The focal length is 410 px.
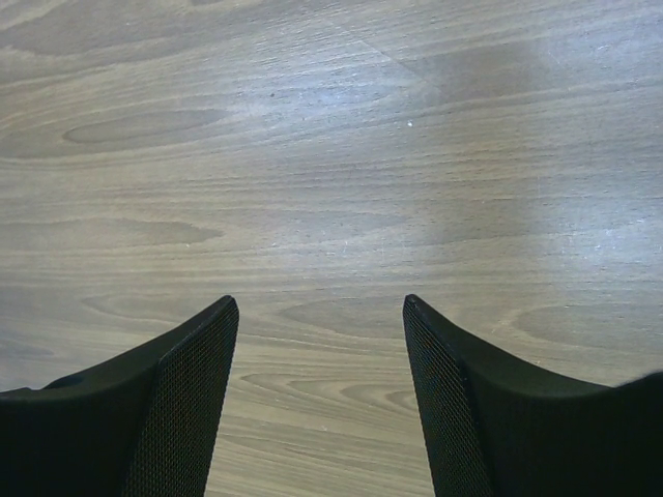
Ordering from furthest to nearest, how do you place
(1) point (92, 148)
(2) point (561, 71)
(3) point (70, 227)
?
(3) point (70, 227), (1) point (92, 148), (2) point (561, 71)

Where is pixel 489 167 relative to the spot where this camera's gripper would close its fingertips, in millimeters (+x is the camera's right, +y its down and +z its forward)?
(88, -64, 64)

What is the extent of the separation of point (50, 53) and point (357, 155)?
9.41 inches

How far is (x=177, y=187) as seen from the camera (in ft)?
0.956

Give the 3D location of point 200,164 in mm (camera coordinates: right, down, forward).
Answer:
(-91, -59, 277)

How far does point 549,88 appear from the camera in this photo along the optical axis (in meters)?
0.191

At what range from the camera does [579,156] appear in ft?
0.647

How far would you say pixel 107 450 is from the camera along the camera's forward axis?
66 mm

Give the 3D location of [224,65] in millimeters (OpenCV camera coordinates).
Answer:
(-67, -112, 244)

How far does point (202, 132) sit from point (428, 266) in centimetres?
17.0

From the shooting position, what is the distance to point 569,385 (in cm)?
6.7

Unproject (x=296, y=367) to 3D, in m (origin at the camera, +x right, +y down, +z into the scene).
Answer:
(-0.029, 0.090, 0.316)

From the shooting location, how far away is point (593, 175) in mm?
198

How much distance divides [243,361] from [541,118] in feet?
0.894

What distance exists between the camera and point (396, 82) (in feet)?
0.702

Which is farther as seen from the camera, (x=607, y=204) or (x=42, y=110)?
(x=42, y=110)

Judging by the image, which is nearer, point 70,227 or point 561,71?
point 561,71

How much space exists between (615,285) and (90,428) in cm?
24.0

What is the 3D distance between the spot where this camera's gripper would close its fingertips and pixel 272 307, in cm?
15.9

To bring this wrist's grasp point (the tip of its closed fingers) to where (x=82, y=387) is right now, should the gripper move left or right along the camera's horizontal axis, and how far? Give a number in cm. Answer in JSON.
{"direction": "left", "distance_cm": 3.8}

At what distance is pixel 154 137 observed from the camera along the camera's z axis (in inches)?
11.10

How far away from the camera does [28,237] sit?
376mm

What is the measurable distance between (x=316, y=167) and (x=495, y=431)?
7.97 inches

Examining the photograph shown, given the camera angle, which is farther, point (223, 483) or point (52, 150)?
point (223, 483)

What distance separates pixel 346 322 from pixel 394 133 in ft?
0.430

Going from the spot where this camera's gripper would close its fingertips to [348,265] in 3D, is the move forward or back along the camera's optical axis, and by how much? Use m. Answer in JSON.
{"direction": "forward", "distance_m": 0.117}

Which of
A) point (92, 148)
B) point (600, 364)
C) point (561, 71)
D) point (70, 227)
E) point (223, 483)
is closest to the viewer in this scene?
point (561, 71)
